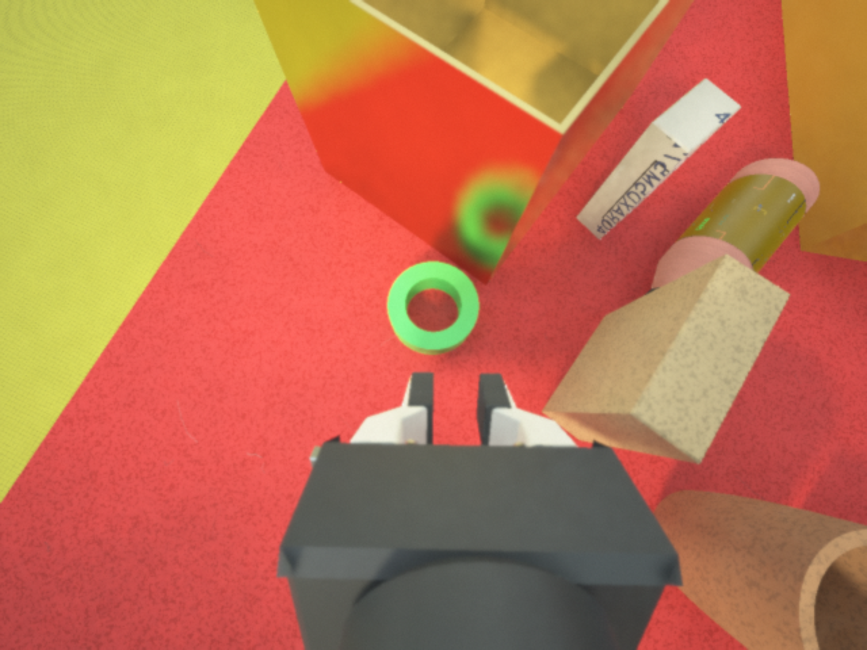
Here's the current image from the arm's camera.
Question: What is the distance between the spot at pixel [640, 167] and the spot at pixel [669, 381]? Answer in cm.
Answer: 11 cm

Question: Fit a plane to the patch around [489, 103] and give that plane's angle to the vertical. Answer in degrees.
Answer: 0 deg

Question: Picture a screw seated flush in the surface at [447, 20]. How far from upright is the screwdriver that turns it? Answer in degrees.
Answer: 90 deg

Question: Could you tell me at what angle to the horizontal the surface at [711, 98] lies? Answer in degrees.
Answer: 0 deg

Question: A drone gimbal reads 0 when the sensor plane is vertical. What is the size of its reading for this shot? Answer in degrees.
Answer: 77 deg

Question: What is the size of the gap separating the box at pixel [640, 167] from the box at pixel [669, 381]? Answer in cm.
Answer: 5 cm

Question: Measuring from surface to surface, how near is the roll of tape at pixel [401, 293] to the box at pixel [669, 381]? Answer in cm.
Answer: 6 cm

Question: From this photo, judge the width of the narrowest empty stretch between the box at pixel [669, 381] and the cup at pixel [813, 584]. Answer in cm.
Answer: 5 cm

